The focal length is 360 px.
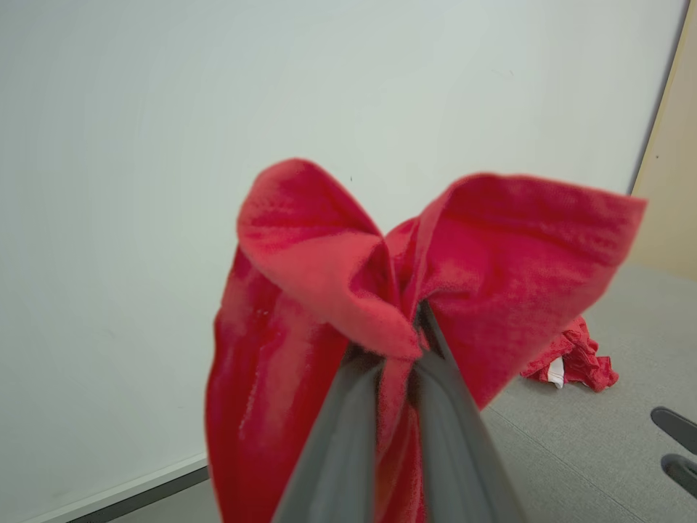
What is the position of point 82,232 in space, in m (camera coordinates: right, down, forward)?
(-0.354, -0.038, 0.506)

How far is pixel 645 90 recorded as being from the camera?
4.046 feet

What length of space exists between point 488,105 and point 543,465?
2.494 ft

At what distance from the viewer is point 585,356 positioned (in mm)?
486

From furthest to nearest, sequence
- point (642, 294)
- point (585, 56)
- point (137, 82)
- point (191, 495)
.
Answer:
point (585, 56)
point (642, 294)
point (191, 495)
point (137, 82)

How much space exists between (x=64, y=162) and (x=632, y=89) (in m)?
1.637

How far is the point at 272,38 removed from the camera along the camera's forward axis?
21.61 inches

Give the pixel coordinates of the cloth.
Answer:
(430, 276)

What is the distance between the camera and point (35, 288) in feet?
1.629

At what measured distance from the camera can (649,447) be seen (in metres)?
0.395

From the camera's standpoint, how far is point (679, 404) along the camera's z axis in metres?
0.447

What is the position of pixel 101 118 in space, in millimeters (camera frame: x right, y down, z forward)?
(-310, -181, 478)

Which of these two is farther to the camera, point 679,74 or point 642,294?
point 679,74

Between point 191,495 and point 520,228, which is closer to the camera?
point 520,228

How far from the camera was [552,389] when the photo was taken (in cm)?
50.1

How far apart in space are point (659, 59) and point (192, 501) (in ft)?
6.628

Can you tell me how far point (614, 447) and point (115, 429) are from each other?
761 mm

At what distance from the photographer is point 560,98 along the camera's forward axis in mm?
961
